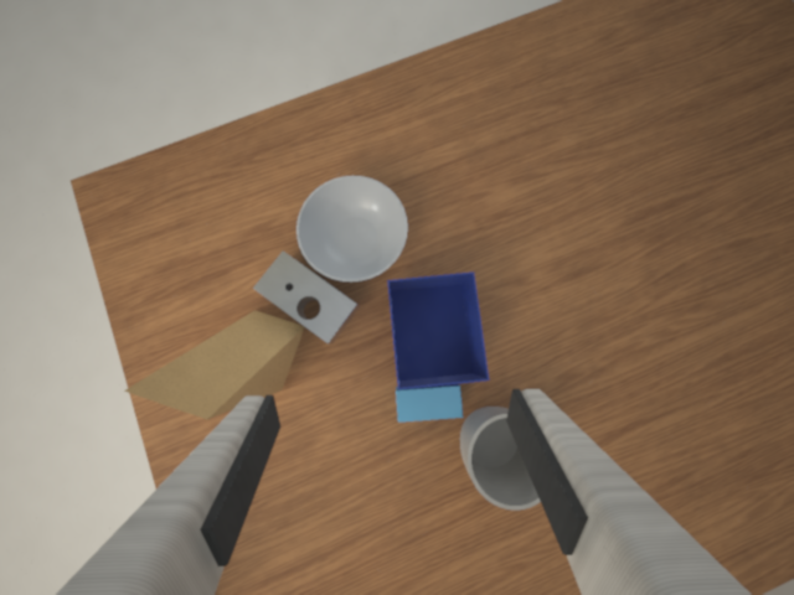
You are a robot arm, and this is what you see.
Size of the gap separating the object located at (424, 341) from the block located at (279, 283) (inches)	2
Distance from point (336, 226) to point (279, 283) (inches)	5
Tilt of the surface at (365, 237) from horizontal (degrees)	0
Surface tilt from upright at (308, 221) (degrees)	30
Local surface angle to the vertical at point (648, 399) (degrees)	90
